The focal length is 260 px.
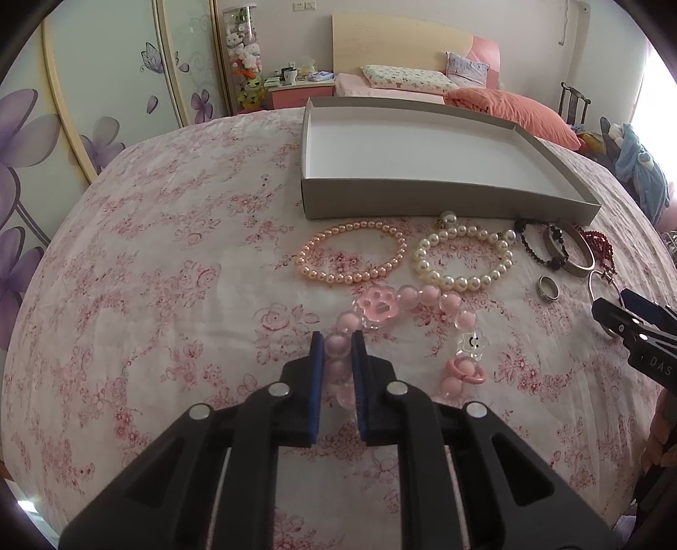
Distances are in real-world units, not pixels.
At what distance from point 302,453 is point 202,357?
2.88 inches

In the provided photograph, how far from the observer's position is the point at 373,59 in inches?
58.63

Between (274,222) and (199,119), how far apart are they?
1660mm

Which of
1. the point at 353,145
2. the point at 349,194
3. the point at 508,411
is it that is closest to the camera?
the point at 508,411

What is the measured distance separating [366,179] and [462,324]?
105 millimetres

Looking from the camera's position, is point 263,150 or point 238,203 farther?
point 263,150

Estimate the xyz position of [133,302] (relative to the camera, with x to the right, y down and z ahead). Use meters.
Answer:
(-0.145, 0.018, 0.142)

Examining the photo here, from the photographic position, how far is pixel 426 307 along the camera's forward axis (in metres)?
0.14

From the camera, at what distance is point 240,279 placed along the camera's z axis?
154 mm

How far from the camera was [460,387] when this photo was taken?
0.11m

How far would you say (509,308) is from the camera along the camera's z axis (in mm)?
141

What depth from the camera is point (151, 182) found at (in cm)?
23.4

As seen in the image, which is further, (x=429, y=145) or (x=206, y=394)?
(x=429, y=145)

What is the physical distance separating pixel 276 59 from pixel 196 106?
0.81 m

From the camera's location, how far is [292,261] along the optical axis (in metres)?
0.16

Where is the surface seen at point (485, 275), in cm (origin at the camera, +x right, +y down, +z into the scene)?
(9.6, -0.1, 14.9)

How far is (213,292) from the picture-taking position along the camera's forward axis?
14.8cm
